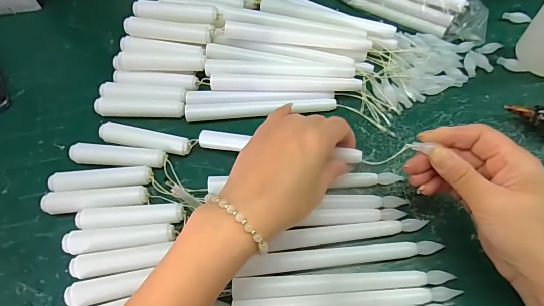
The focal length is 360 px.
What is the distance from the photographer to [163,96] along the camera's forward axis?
370mm

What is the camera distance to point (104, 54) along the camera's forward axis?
1.397ft

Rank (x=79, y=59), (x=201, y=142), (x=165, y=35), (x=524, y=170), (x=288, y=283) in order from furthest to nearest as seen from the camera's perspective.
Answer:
(x=79, y=59), (x=165, y=35), (x=201, y=142), (x=288, y=283), (x=524, y=170)

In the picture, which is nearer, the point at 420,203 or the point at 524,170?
the point at 524,170

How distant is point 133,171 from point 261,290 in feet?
0.513

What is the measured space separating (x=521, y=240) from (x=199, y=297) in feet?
0.675

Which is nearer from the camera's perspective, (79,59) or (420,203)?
(420,203)

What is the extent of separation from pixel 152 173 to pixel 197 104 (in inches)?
3.24

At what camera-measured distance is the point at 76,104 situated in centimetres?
38.9

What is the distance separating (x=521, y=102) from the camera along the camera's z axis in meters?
0.358

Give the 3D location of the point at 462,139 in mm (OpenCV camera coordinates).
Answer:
(138, -9, 262)

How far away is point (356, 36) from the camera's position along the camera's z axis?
14.80 inches

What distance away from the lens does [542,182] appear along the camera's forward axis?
23.6 cm

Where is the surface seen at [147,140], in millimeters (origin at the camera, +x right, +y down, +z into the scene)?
(-118, -11, 345)

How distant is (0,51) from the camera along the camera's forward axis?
42.2 centimetres

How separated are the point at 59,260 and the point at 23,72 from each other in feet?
0.747

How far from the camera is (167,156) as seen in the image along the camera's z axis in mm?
343

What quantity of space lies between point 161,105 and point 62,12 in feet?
0.696

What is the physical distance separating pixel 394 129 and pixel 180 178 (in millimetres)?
210

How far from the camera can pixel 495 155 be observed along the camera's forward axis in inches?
9.79

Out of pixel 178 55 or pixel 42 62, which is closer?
pixel 178 55

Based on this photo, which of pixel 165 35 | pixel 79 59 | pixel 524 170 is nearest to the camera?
pixel 524 170

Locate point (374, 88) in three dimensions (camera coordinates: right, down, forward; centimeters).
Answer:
(10.3, -6.5, 37.1)
